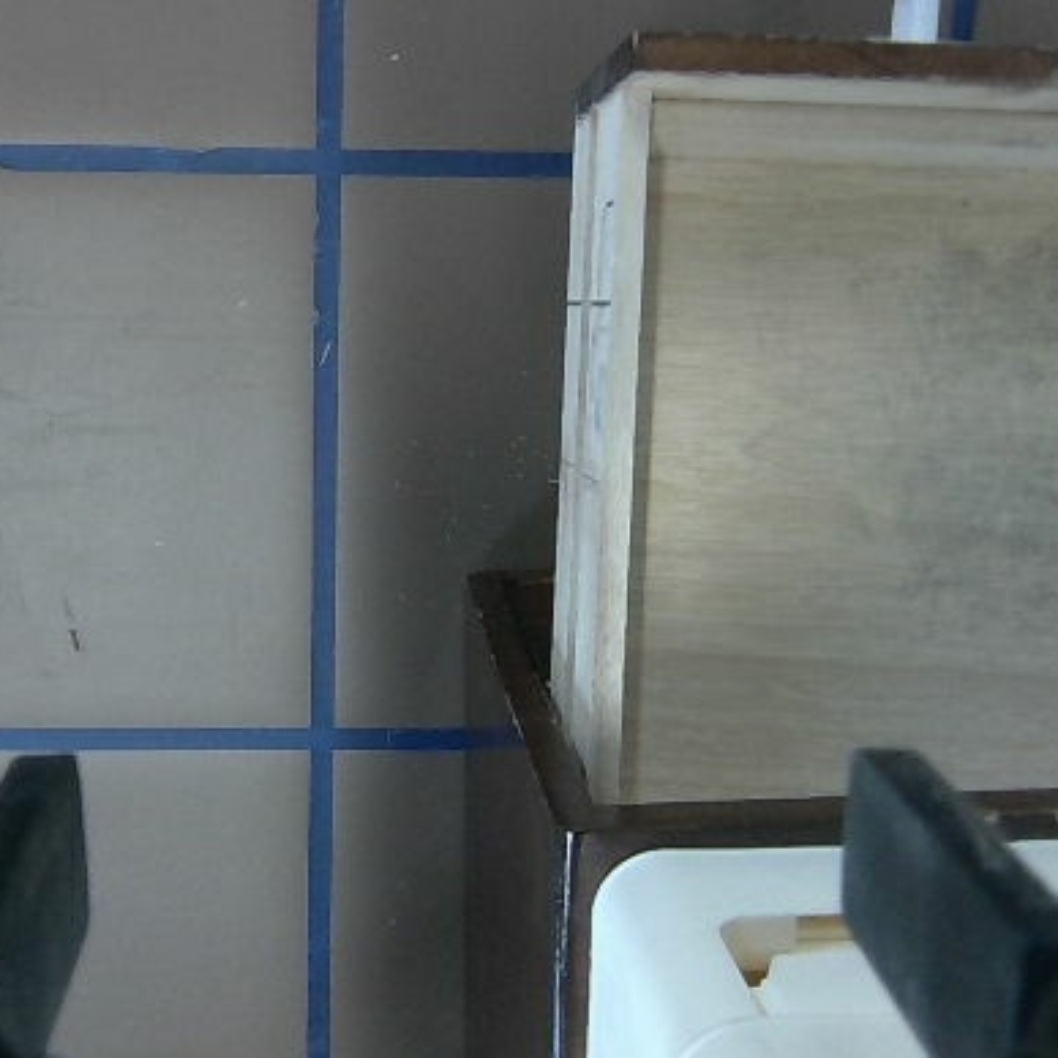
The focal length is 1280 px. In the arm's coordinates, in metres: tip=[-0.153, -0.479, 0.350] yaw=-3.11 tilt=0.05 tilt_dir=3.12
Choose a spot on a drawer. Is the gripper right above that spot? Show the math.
Drawer: pixel (925, 432)
Where the gripper would land: (381, 369)
Error right in the image ≈ 0.163 m
Error up in the image ≈ -0.007 m
Image right, in the arm's axes = (cos(yaw), sin(yaw)) = (cos(-3.11), sin(-3.11)) = (-1.000, -0.032)
Image up, in the arm's axes = (-sin(yaw), cos(yaw)) = (0.032, -1.000)
Move = error right × image right + error up × image up = 0.163 × (-1.000, -0.032) + (-0.007) × (0.032, -1.000) = (-0.163, 0.002) m
Target = tip + move = (-0.153, -0.479) + (-0.163, 0.002) = (-0.316, -0.477) m
Distance to move = √((-0.163)² + 0.002²) = 0.163 m
Lined up (within 0.02 m)? 0.163 ≥ 0.02, so no
